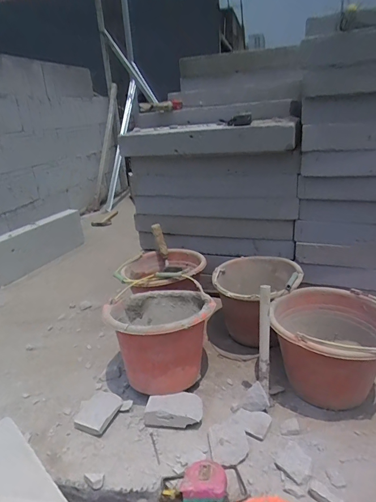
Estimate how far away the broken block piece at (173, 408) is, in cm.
84.0
